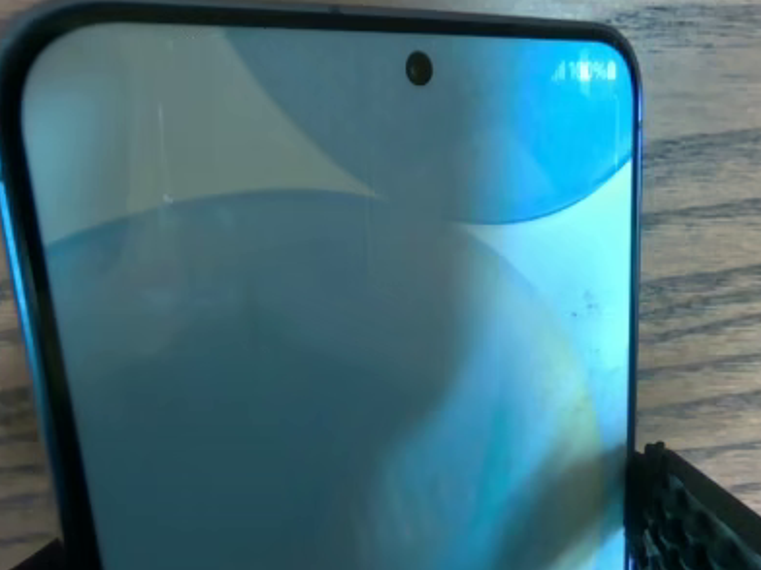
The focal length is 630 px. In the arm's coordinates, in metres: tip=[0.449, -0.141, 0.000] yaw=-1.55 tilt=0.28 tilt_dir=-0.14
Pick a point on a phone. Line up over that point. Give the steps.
Phone: at (317, 187)
Spot straight below the gripper: (400, 487)
Gap right in the picture ≈ -0.010 m
Gap up in the picture ≈ 0.046 m
Picture right, in the arm's axes = (cos(yaw), sin(yaw)) = (cos(-1.55), sin(-1.55)) = (0.021, -1.000)
Picture up, in the arm's axes = (-sin(yaw), cos(yaw)) = (1.000, 0.021)
Move = gap right * picture right + gap up * picture up = -0.010 * (0.021, -1.000) + 0.046 * (1.000, 0.021) = (0.046, 0.011) m
New position = tip + move = (0.449, -0.141) + (0.046, 0.011) = (0.495, -0.130) m
Distance to move = sqrt(0.046^2 + 0.011^2) = 0.047 m
Already lined up (within 0.02 m)? 0.047 >= 0.02, so no
